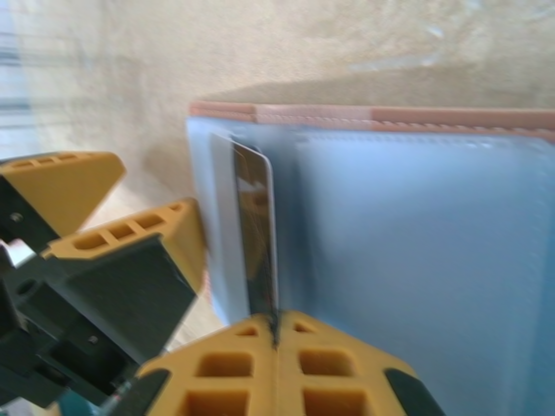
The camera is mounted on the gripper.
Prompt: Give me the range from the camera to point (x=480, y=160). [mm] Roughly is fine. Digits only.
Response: 68

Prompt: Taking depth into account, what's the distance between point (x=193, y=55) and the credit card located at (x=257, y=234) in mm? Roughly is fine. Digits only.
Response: 87

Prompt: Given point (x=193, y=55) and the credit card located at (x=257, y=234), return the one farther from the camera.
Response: point (x=193, y=55)

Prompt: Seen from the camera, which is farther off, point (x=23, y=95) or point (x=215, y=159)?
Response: point (x=23, y=95)

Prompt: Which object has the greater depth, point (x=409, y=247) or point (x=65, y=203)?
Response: point (x=65, y=203)

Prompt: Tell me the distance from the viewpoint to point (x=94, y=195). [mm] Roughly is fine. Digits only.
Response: 221

